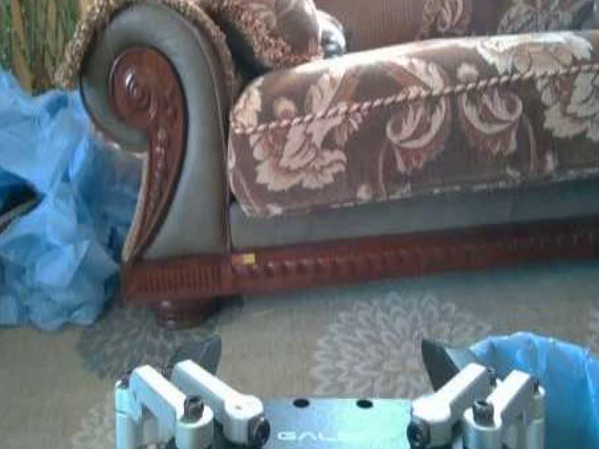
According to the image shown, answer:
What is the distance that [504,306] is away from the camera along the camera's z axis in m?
1.08

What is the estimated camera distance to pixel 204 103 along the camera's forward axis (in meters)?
0.93

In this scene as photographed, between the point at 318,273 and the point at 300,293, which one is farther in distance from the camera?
the point at 300,293

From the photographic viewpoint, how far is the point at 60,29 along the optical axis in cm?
198.3

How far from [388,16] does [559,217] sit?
86.7 centimetres

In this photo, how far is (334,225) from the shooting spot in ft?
3.38

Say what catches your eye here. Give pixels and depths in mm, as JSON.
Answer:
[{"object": "bag", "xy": [593, 416], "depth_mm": 531}]

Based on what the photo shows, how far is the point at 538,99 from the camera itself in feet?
2.89

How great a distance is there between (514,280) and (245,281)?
718mm

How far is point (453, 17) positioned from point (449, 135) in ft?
2.23

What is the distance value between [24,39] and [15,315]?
127.5cm

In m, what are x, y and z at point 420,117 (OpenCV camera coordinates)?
(0.250, -0.166, 0.883)

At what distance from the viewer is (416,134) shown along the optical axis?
0.89 metres

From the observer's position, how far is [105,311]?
1196 millimetres

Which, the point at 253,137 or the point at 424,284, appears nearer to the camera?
the point at 253,137

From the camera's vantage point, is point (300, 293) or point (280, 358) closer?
point (280, 358)

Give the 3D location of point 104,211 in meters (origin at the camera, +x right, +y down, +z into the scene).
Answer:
(-0.581, -0.030, 1.285)

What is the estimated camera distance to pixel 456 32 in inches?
55.70
